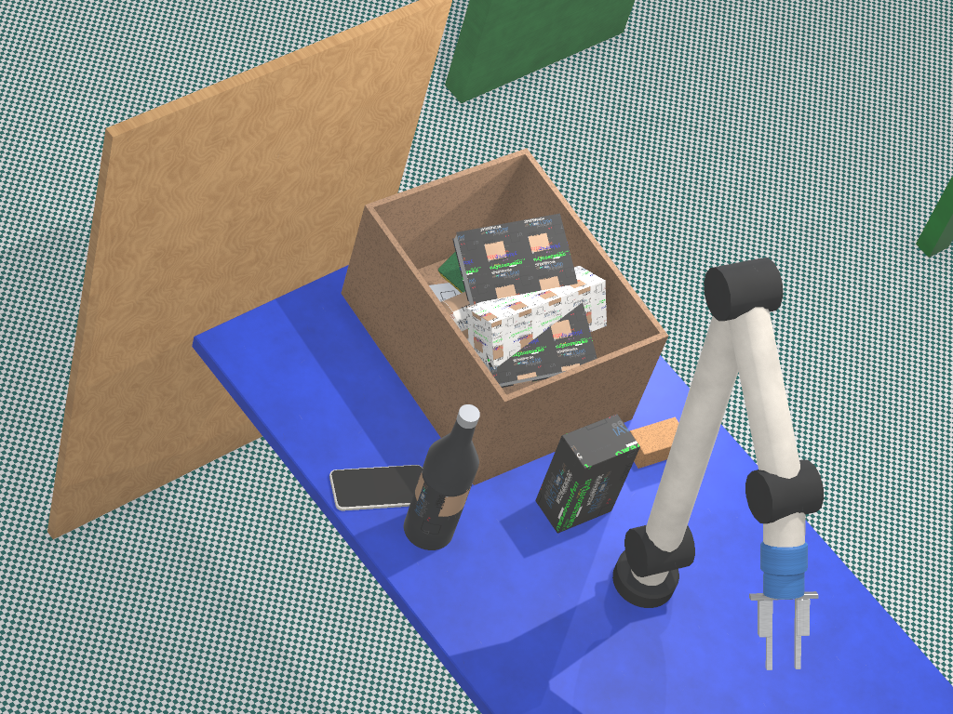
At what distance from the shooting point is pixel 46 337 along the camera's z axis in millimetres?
5142

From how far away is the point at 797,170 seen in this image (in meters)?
5.830

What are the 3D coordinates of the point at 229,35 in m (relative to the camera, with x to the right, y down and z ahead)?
(-0.535, -0.696, 5.719)

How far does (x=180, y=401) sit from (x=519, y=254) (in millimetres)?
1003

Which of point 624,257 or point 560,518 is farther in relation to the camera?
point 624,257

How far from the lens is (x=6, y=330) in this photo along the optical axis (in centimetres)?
513.3

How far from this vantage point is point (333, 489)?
393.8cm

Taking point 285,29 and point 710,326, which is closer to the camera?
point 710,326

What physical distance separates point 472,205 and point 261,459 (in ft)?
3.564

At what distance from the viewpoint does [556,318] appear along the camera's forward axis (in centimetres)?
399.2

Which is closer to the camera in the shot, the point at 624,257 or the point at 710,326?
the point at 710,326

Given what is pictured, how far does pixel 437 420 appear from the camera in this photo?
158.83 inches

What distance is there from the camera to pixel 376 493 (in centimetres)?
394.9

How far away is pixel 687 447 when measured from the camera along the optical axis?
3.693 m

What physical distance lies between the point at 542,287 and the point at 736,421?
145.3cm

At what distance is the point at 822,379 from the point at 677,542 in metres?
1.710

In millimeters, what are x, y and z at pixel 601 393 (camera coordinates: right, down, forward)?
(189, 56, 4001)
